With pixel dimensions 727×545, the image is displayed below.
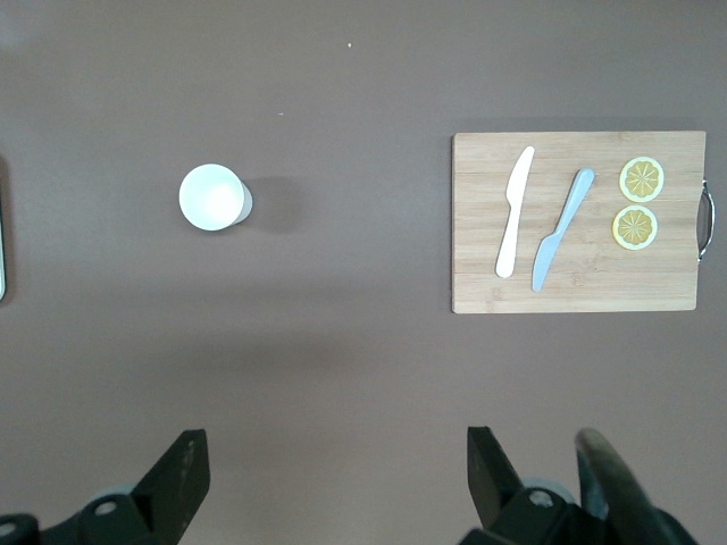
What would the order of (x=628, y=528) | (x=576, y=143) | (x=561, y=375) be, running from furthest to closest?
(x=561, y=375) > (x=576, y=143) > (x=628, y=528)

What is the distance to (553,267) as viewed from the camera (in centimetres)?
58.9

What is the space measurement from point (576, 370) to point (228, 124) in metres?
0.585

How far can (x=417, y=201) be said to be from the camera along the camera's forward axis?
593 mm

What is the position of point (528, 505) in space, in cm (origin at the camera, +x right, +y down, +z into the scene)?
(3.9, 5.5, 10.3)

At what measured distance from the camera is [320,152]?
0.588m

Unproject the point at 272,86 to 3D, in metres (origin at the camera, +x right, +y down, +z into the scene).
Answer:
(-0.125, -0.249, 0.580)

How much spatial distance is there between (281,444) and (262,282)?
0.766 ft

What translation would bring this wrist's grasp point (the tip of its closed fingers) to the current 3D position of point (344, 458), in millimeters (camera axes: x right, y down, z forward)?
(-20, 203, 461)

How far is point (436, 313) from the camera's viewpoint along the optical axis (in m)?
0.606

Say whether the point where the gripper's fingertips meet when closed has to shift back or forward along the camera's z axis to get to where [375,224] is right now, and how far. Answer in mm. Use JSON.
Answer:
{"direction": "forward", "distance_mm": 432}

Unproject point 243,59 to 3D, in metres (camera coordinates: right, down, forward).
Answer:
(-0.162, -0.284, 0.577)

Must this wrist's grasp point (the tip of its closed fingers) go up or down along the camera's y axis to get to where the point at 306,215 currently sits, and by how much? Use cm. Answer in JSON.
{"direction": "up", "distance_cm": 14.0}

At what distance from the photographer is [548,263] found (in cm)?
58.7

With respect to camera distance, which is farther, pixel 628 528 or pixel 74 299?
pixel 74 299

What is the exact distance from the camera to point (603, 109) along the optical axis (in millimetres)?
581

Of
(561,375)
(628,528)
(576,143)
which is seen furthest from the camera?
(561,375)

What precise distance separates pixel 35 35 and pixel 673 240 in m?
0.890

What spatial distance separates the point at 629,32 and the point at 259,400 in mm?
703

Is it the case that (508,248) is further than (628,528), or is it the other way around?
(508,248)

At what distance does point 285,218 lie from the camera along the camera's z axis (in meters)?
0.596

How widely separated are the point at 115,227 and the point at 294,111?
292mm

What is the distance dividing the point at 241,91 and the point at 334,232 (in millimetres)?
224

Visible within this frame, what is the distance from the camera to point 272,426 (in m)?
0.622

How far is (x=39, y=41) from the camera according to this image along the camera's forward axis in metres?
0.576

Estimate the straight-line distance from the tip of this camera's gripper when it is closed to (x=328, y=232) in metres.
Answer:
0.451

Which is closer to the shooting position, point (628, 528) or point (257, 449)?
point (628, 528)
